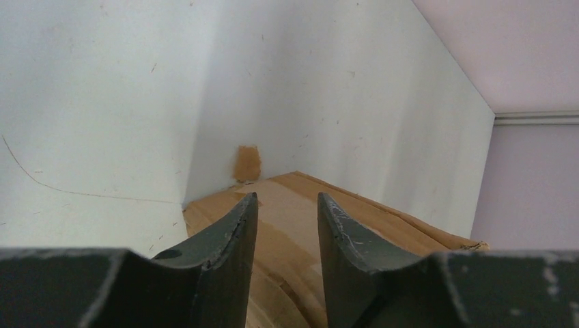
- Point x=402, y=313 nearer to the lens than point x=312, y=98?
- yes
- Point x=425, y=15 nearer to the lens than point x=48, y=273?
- no
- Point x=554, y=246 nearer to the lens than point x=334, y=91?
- no
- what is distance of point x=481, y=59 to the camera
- 58.9 cm
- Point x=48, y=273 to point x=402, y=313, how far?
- 4.9 cm
